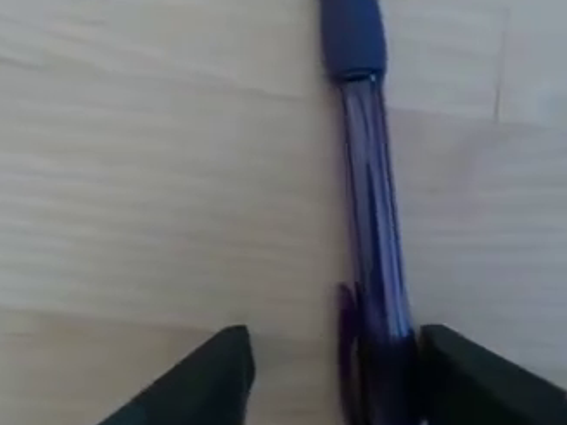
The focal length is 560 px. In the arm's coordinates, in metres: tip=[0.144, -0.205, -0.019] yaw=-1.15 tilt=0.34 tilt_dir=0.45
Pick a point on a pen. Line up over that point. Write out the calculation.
Pen: at (370, 296)
Spot straight below the gripper: (342, 354)
Offset right in the image ≈ 0.004 m
Offset up in the image ≈ 0.012 m
Image right, in the arm's axes = (cos(yaw), sin(yaw)) = (cos(-1.15), sin(-1.15)) = (0.408, -0.913)
Image up, in the arm's axes = (-sin(yaw), cos(yaw)) = (0.913, 0.408)
Move = offset right × image right + offset up × image up = 0.004 × (0.408, -0.913) + 0.012 × (0.913, 0.408) = (0.013, 0.001) m
Goal = tip + move = (0.144, -0.205) + (0.013, 0.001) = (0.157, -0.204) m
Length of the move = √(0.013² + 0.001²) = 0.013 m
Lined up already (within 0.02 m)? 0.013 < 0.02, so yes
